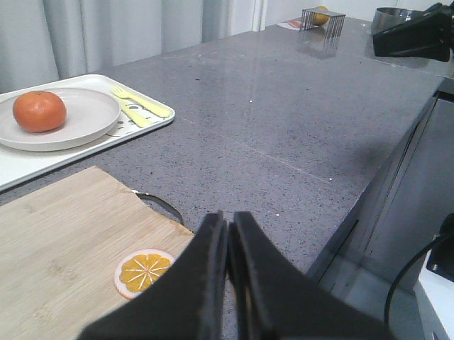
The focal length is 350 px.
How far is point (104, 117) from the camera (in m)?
0.600
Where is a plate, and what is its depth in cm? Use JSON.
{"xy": [93, 111], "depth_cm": 62.1}
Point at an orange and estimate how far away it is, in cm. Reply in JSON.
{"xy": [38, 110], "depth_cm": 51.3}
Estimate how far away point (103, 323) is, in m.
0.059
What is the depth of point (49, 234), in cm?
35.9
